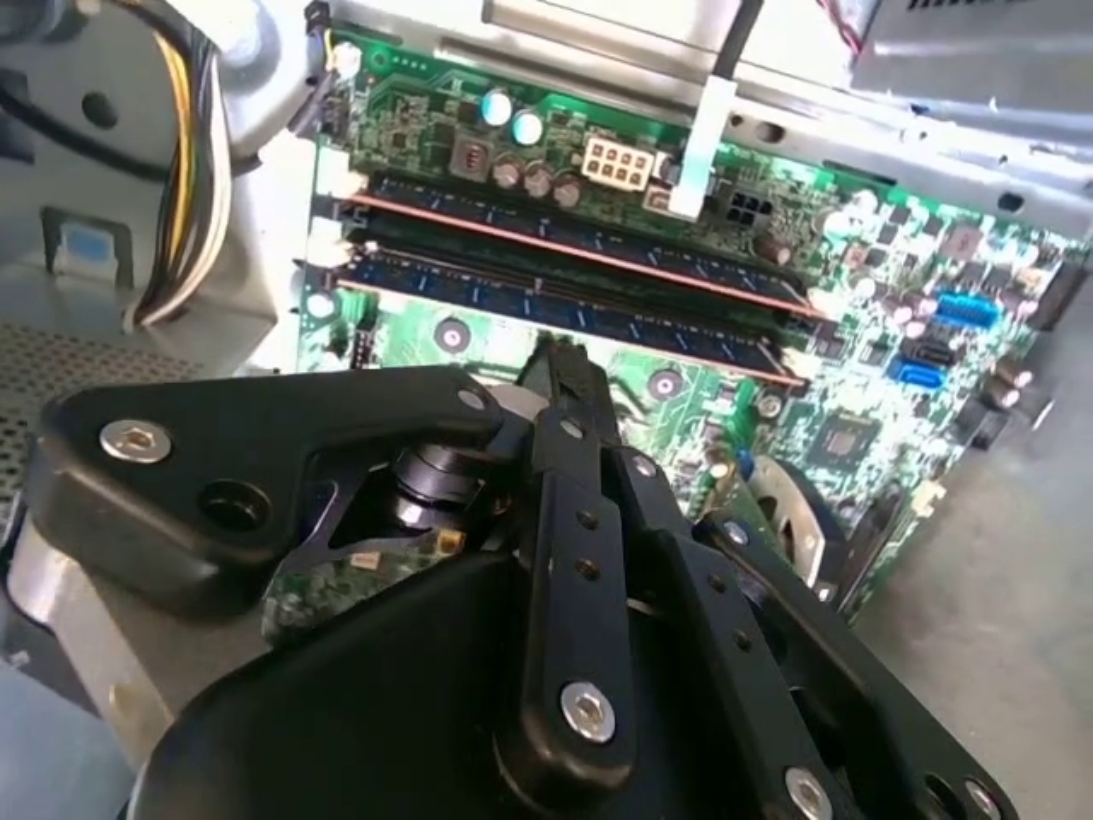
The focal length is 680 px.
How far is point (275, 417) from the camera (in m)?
0.083
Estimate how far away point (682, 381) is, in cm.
23.5
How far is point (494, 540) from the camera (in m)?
0.102
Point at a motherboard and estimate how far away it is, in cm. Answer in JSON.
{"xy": [530, 205], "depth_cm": 19.8}
